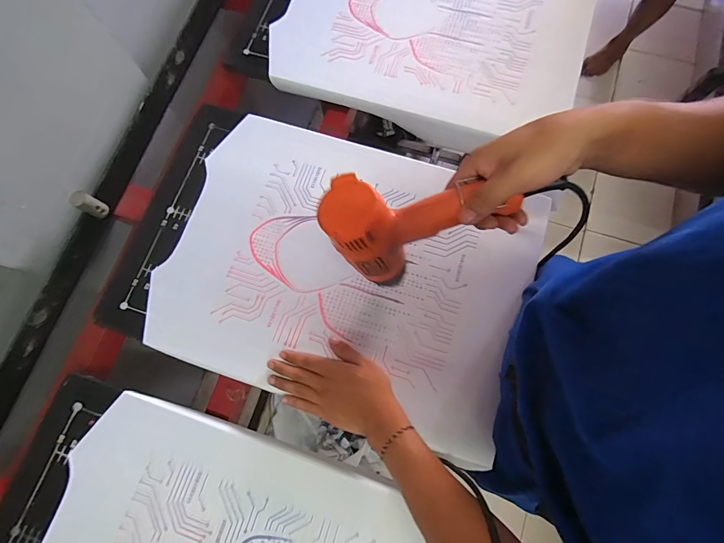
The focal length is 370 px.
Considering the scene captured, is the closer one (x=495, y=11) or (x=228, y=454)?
(x=228, y=454)

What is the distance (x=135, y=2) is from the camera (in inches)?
44.98

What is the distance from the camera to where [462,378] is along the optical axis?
509mm

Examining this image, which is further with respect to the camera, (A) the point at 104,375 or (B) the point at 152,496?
(A) the point at 104,375

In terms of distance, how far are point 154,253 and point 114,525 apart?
0.369 meters

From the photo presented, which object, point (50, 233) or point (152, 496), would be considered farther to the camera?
point (50, 233)

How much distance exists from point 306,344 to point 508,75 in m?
0.558

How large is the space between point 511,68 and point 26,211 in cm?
77.4

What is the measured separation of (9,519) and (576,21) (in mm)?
1161

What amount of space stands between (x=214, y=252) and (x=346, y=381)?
0.284 metres

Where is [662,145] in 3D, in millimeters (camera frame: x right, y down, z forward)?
(250, -105, 310)

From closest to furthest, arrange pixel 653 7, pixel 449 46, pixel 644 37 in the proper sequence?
pixel 449 46 → pixel 653 7 → pixel 644 37

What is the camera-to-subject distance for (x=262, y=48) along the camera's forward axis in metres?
0.665

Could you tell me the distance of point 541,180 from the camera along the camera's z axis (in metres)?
0.311

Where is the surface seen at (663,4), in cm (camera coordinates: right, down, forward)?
(110.6, -98.0, 136.4)

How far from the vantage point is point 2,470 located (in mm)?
550

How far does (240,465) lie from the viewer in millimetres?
496

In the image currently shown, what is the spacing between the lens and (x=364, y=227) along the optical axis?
0.331 metres

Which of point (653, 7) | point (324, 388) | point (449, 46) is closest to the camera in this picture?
point (324, 388)

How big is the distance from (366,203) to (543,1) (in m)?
0.638

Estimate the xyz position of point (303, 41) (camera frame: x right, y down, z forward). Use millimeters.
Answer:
(-103, -407, 659)

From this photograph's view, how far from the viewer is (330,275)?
0.551 meters

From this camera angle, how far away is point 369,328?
53.4cm
